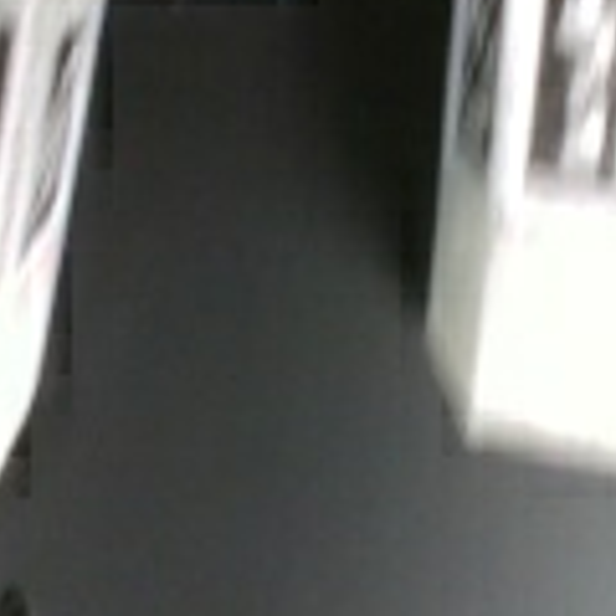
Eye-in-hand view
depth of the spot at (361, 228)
14.4 cm.

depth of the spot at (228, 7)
13.7 cm.

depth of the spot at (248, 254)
14.4 cm.

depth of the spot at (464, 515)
15.4 cm.

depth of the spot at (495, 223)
12.0 cm.

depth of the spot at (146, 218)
14.2 cm.

